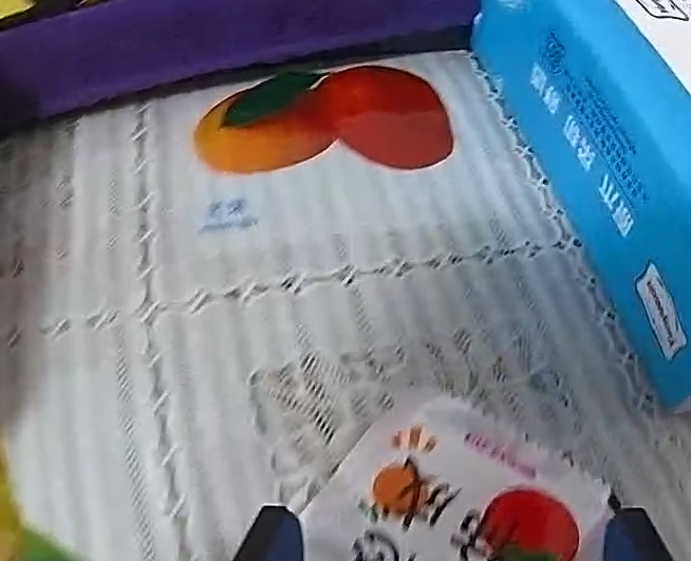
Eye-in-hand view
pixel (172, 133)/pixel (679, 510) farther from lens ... Pixel (172, 133).
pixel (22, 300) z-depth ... 0.167 m.
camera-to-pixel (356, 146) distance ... 0.203 m.
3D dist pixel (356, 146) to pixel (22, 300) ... 0.111 m.
